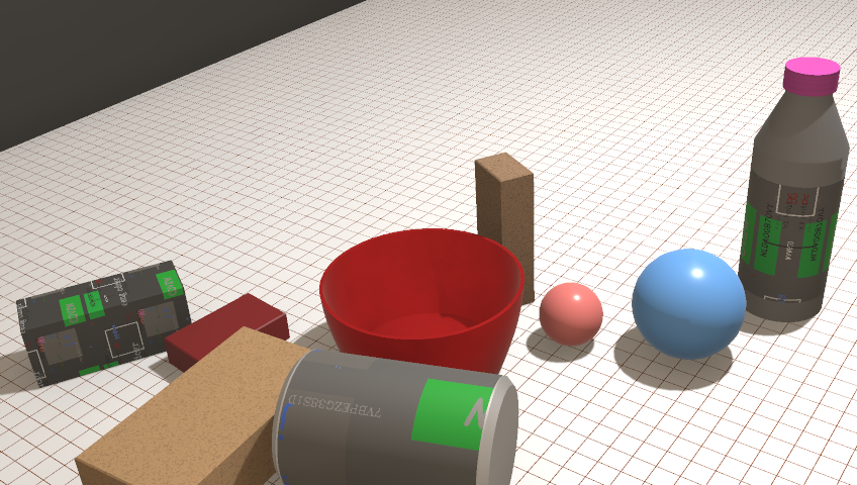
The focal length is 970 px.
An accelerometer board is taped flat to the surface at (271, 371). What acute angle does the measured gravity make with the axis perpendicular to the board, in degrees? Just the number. 0
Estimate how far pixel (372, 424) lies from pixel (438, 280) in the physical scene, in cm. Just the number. 19.4
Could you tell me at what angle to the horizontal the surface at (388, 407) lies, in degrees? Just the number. 29
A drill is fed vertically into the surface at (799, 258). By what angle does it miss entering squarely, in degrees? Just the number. 90
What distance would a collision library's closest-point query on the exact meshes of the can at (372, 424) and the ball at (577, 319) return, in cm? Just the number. 9.3
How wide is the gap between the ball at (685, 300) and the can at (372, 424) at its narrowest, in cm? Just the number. 11.0
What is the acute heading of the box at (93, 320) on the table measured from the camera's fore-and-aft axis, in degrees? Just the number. 68
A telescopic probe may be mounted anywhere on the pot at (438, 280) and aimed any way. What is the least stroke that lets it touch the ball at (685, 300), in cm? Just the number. 6.7
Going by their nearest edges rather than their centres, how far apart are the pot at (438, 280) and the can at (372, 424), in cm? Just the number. 1.4
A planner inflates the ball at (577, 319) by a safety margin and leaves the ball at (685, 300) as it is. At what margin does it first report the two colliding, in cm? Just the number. 1.8
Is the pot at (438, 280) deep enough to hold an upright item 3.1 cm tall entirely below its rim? Yep
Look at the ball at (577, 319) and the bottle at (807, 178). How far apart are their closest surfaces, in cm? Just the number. 9.9
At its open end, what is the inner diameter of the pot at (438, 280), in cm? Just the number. 11.8
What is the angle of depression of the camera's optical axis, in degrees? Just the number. 30
